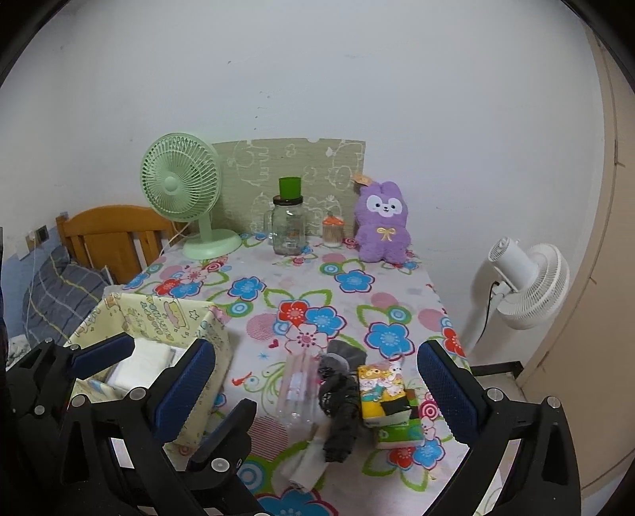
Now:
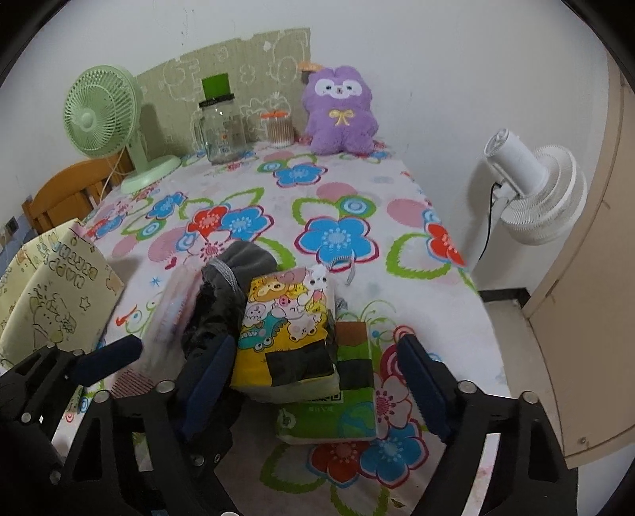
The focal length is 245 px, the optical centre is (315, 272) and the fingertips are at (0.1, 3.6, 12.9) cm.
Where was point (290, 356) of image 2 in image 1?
[390, 403]
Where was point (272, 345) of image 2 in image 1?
[382, 398]
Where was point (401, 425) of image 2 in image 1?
[430, 439]
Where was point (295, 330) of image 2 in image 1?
[390, 392]
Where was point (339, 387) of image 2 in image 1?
[409, 417]
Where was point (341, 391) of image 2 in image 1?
[408, 419]
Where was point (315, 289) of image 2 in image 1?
[396, 373]
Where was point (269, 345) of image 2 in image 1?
[381, 399]
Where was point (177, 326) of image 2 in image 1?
[307, 391]
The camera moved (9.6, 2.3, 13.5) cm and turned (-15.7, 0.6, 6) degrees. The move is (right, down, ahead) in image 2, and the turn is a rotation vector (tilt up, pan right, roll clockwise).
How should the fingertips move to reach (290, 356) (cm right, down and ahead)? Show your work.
In image 1: (390, 403)
Lens distortion: too large to triangulate
Depth ≈ 10.6 cm
Right of the camera ≈ -1.1 cm
Down from the camera ≈ 3.8 cm
Offset = (right, down, depth) - fingertips = (-1.1, 3.8, 10.6) - (0.1, 3.6, 12.9) = (-1.2, 0.2, -2.3) cm
Between the fingers? yes
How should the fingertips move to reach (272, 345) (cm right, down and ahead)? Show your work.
In image 1: (382, 398)
Lens distortion: too large to triangulate
Depth ≈ 11.1 cm
Right of the camera = (x - centre x) · depth / focal length = (272 - 315) · 11.1 / 245 = -1.9 cm
Down from the camera = (y - centre y) · depth / focal length = (345 - 272) · 11.1 / 245 = 3.3 cm
Offset = (right, down, depth) - fingertips = (-1.9, 3.3, 11.1) - (0.1, 3.6, 12.9) = (-2.0, -0.3, -1.8) cm
Between the fingers? maybe
